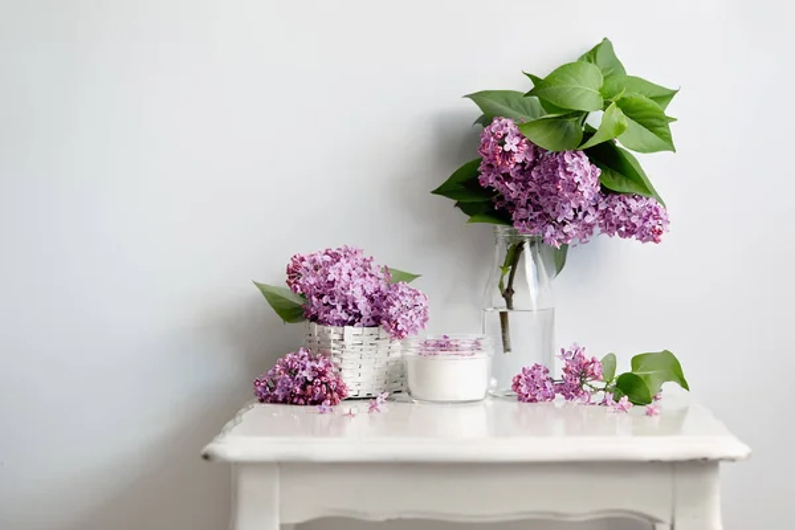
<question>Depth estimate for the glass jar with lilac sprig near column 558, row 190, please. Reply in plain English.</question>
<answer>It's 1.41 m away.</answer>
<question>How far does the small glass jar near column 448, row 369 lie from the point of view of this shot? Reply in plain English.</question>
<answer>1.40 m or so.</answer>
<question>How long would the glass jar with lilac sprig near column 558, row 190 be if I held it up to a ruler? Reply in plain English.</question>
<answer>It measures roughly 0.40 m.</answer>
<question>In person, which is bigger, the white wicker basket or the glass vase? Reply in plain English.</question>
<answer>Going with the glass vase.</answer>
